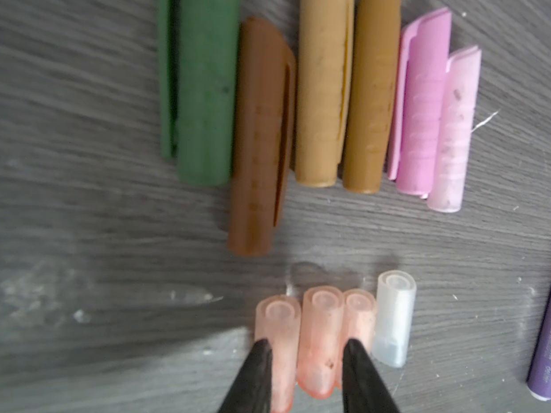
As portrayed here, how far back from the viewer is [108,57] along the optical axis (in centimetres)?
7.2

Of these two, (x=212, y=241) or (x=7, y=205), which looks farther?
(x=212, y=241)

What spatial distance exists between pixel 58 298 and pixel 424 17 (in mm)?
130

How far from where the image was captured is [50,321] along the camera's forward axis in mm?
87

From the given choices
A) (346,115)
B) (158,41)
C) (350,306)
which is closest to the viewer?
(158,41)

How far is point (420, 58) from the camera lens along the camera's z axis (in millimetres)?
91

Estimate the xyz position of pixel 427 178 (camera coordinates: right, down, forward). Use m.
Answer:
(0.056, -0.010, 0.104)

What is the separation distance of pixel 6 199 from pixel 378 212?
11.1cm

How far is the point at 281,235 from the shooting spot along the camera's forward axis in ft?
0.339

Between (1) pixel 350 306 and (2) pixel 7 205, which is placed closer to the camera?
(2) pixel 7 205

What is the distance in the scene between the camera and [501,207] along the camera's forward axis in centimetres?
14.6

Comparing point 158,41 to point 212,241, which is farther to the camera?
point 212,241

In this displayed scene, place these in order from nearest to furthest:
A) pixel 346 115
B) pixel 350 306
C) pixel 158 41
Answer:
pixel 158 41
pixel 346 115
pixel 350 306

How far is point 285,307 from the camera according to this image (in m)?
0.104

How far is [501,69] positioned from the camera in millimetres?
117

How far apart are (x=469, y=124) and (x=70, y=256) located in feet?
0.436

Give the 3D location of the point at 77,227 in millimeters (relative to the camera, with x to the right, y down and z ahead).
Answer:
(-50, 5, 81)

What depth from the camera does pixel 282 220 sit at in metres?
0.102

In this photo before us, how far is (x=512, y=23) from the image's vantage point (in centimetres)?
11.2

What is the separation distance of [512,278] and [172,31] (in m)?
0.215

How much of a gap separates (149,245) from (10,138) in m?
0.038

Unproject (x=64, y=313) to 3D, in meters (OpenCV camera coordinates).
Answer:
(-0.056, 0.026, 0.087)

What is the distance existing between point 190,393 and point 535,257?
0.209m
